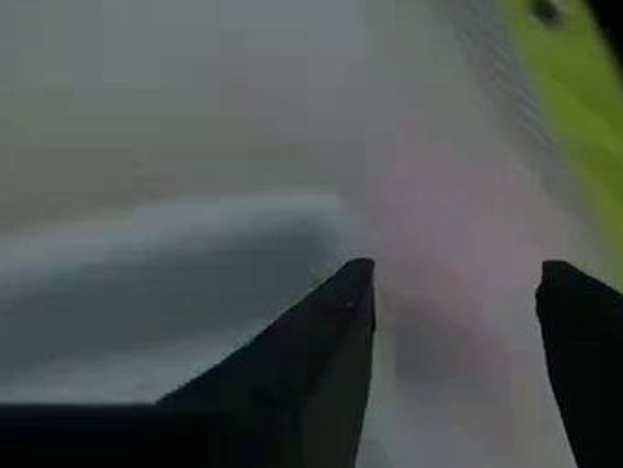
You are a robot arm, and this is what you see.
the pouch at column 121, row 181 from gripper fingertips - 13.2cm
